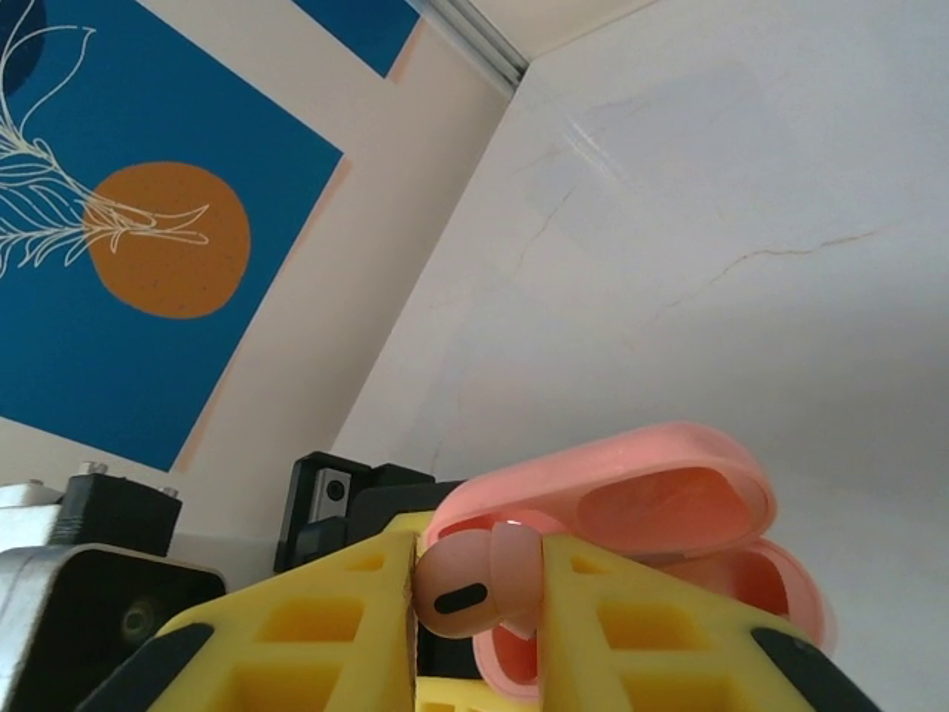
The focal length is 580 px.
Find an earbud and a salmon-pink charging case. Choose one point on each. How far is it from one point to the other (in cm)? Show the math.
Earbud: pixel (479, 577), depth ≈ 8.5 cm
Salmon-pink charging case: pixel (670, 496), depth ≈ 9.0 cm
Difference in the image plane ≈ 3.1 cm
Depth difference = 9.0 − 8.5 = 0.5 cm
Straight-line distance = √(difference in the image plane² + depth difference²) = √(3.1² + 0.5²) = 3.1 cm
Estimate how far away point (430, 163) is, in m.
0.752
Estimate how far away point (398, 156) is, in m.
0.726
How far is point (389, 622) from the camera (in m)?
0.065
